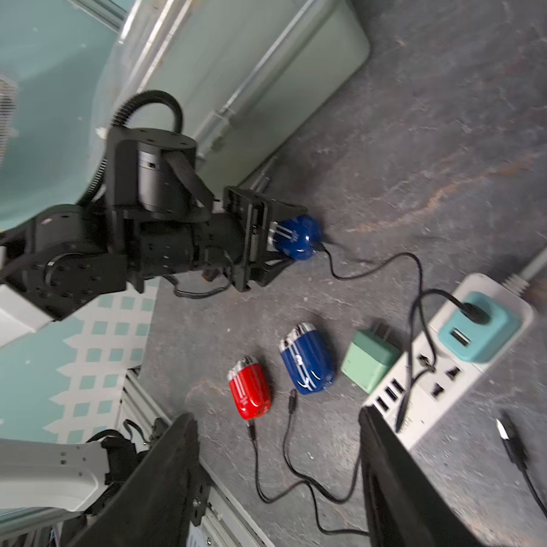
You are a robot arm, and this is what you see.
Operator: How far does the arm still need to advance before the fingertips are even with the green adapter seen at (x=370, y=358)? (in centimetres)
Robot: 16.6 cm
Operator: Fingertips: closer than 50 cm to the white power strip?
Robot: Yes
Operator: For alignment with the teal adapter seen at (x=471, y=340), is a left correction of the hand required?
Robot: No
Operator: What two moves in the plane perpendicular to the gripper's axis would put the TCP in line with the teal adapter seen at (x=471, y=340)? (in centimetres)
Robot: Right 12.8 cm and down 4.3 cm
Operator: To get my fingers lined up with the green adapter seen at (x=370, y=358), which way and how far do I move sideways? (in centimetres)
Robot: Right 9.2 cm
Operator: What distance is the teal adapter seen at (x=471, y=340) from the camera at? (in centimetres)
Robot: 20.1 cm
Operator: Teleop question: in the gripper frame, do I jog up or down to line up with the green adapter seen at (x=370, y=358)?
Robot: Down
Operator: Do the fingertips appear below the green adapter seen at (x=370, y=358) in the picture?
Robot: Yes
